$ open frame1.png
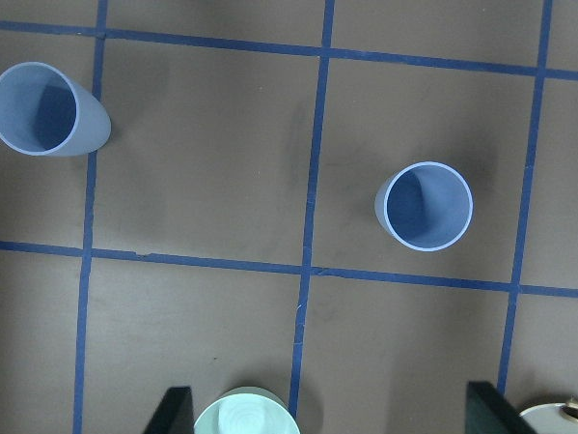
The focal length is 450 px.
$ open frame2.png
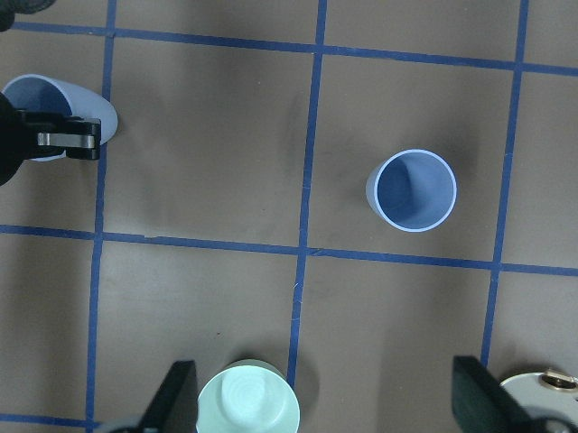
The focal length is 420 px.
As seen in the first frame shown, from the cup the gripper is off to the right.
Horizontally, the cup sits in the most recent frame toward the right.
